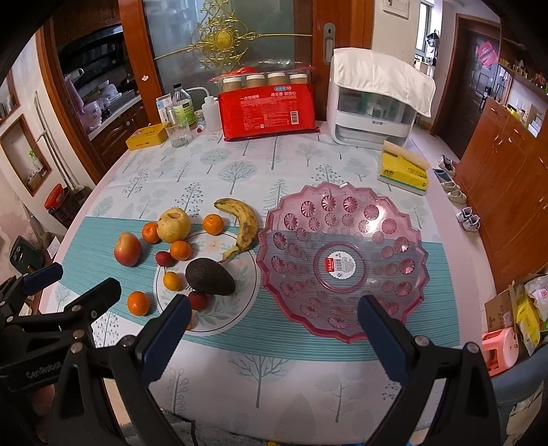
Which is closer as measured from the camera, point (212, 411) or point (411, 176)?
point (212, 411)

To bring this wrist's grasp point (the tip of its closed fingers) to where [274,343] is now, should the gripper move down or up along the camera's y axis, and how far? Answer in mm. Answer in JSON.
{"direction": "down", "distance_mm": 125}

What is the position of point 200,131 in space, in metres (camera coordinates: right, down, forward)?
(-0.272, -0.384, 0.666)

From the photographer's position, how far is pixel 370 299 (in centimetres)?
10.5

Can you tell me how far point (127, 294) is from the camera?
33.0 cm

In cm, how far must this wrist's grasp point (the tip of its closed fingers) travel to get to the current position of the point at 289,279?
17.9

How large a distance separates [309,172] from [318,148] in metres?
0.118

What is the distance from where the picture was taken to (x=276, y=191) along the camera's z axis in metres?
0.463

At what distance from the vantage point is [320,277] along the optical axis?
1.123ft

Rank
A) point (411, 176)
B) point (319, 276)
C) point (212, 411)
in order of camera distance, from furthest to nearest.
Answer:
1. point (411, 176)
2. point (319, 276)
3. point (212, 411)

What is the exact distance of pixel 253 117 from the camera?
0.542 m

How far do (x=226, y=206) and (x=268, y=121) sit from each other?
32.4 cm

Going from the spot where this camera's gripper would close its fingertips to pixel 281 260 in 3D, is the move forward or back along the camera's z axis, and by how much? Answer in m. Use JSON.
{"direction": "forward", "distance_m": 0.189}

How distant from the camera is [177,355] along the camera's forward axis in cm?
27.3

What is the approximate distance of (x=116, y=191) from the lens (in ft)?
1.676

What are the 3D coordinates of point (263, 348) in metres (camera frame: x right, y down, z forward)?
(-0.017, 0.168, 0.283)

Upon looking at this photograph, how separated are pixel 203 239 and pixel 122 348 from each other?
1.142ft

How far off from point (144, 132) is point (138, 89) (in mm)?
248

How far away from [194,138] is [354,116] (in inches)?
20.66

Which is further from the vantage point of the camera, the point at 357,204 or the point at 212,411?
the point at 357,204

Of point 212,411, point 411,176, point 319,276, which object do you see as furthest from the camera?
point 411,176

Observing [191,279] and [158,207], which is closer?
[191,279]

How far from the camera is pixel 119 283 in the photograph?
12.0 cm

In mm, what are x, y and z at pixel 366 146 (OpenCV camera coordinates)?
(281, -275, 556)

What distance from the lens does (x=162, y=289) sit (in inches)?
13.38

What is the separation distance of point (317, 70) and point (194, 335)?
2.610ft

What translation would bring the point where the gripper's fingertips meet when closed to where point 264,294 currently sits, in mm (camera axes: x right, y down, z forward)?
(-18, 59, 203)
